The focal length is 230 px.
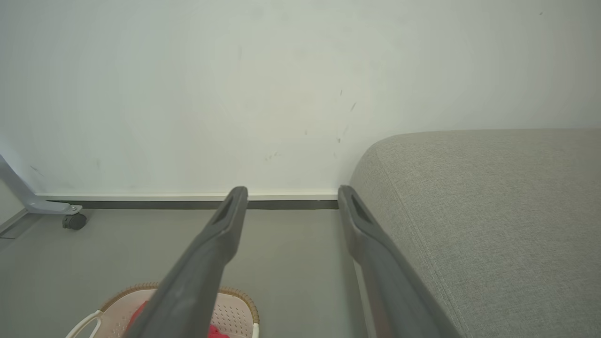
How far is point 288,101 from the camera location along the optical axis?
56.9 centimetres

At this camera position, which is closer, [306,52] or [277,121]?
[306,52]

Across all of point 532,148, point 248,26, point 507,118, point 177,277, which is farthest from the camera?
point 507,118

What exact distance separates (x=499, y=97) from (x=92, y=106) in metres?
1.05

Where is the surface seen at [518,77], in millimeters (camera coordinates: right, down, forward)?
(494, -245, 494)

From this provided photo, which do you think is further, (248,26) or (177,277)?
(248,26)

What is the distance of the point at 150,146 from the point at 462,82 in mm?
841

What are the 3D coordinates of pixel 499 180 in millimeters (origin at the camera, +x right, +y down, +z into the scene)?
(258, -6, 289)

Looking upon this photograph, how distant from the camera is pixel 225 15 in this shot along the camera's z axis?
473mm

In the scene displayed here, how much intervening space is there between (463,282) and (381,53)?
1.552 ft

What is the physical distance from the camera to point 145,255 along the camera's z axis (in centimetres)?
66.8

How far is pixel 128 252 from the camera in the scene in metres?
0.68

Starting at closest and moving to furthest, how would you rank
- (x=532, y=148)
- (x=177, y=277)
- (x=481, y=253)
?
1. (x=177, y=277)
2. (x=481, y=253)
3. (x=532, y=148)

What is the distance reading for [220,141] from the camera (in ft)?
2.12

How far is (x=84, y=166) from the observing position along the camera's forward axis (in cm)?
74.0

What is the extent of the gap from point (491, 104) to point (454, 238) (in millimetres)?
480

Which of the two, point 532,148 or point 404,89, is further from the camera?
point 404,89

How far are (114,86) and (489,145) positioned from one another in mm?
837

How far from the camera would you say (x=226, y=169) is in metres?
0.70

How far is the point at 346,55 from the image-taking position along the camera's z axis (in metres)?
0.50

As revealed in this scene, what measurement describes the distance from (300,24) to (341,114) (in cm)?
21.6

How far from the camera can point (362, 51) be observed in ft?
1.62

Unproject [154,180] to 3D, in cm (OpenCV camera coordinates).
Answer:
(-48.7, -1.5, 75.4)
